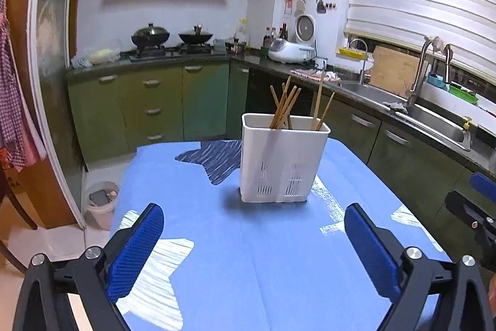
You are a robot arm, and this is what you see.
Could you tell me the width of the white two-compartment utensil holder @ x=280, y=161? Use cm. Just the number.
13.6
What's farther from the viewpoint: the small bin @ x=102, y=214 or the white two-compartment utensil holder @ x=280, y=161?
small bin
